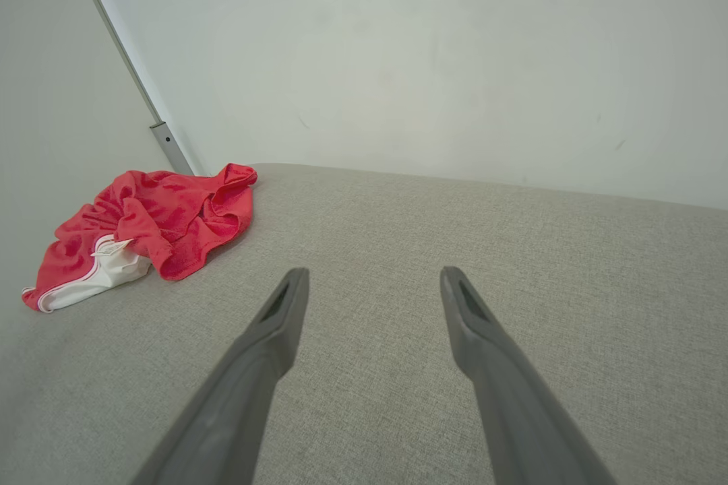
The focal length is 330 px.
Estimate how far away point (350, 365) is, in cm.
21.2
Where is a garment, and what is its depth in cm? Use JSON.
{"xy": [149, 223], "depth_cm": 34.2}
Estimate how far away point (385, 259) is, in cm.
28.4
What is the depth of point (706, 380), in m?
0.169
